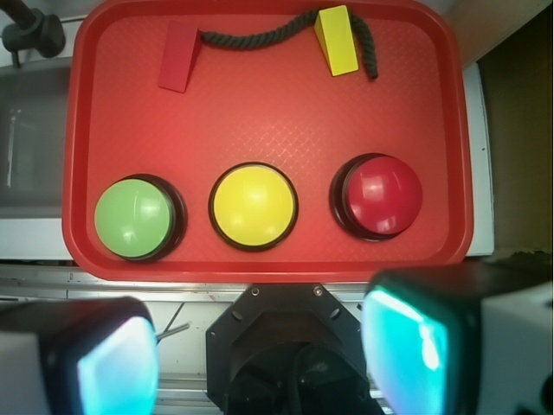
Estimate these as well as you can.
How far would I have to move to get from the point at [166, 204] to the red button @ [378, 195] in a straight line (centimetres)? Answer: Roughly 18.9 centimetres
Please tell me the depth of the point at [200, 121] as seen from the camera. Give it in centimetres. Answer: Roughly 28.5 centimetres
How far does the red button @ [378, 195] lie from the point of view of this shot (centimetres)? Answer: Roughly 25.2 centimetres
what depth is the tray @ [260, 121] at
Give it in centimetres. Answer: Roughly 28.6 centimetres
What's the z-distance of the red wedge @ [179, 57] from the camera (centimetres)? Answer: Roughly 27.6 centimetres
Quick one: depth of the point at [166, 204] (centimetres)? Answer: Roughly 25.5 centimetres
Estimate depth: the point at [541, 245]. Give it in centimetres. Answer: Roughly 24.6 centimetres
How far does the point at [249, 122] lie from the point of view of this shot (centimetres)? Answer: Roughly 28.6 centimetres
